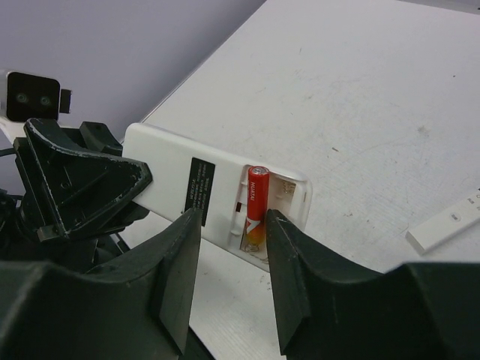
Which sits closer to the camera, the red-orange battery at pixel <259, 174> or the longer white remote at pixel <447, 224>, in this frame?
red-orange battery
